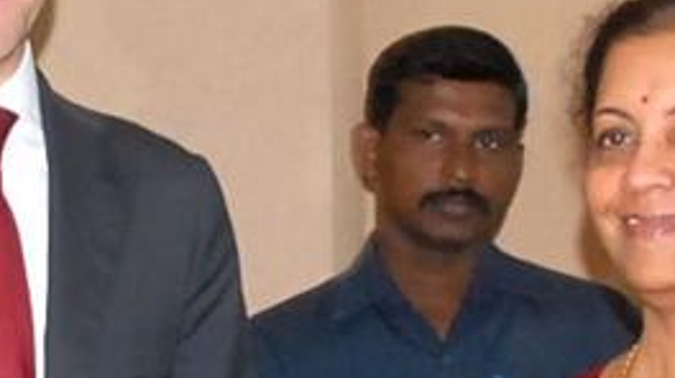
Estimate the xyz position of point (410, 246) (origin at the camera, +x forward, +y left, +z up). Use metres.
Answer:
(3.92, -0.11, -0.09)

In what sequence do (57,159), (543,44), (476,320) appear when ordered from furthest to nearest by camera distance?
(543,44) > (476,320) > (57,159)

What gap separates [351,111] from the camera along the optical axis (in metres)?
4.30

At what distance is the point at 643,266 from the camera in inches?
101

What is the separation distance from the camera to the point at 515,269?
395 centimetres

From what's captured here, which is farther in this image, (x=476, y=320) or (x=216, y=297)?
(x=476, y=320)

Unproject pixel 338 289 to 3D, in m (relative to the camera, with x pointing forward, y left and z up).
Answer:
(3.90, 0.00, -0.15)

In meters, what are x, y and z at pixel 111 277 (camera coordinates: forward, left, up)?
(2.49, 0.22, -0.08)

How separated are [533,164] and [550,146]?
0.05m

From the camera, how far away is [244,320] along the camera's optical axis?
2.64 metres

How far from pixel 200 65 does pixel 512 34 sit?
30.1 inches

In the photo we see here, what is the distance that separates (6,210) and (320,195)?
1.67m

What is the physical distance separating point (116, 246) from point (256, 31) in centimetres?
162

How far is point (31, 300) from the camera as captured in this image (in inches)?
96.4

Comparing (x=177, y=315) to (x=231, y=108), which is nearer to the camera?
(x=177, y=315)

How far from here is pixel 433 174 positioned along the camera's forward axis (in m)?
3.90

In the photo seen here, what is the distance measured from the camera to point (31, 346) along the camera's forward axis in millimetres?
2427

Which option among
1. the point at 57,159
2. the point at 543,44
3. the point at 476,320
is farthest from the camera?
the point at 543,44

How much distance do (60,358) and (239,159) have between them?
1.69m

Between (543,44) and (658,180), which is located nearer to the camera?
(658,180)

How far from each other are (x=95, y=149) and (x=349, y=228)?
1708mm

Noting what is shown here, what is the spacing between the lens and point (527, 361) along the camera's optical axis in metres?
3.87

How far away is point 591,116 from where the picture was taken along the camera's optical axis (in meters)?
2.69
